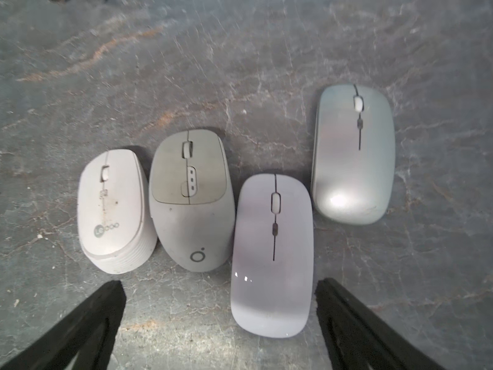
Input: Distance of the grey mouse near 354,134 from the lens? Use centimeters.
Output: 16.1
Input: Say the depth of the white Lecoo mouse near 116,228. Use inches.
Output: 6.2
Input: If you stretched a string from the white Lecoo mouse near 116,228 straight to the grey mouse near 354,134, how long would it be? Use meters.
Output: 0.196
